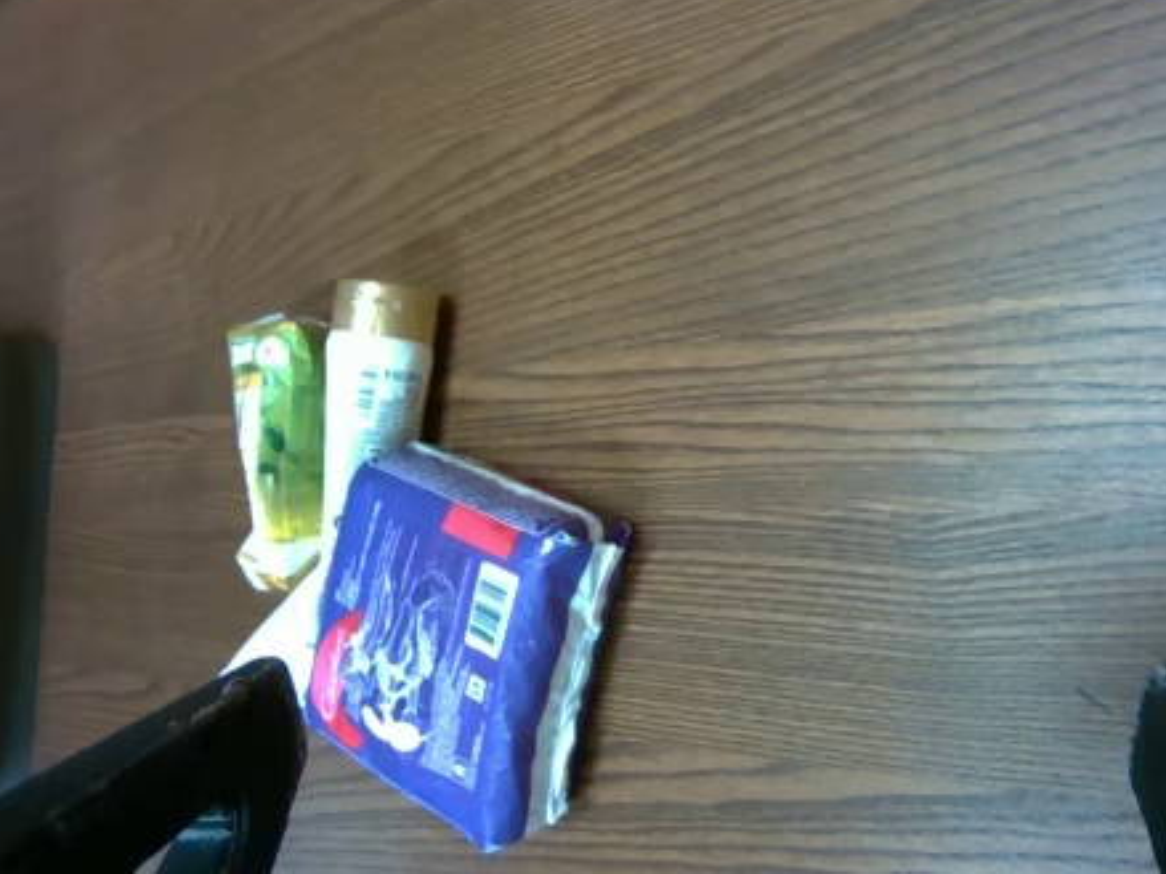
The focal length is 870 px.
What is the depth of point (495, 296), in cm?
41.4
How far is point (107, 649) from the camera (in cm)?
56.4
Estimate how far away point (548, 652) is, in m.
0.327
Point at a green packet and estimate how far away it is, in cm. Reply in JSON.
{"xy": [280, 341], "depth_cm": 42.4}
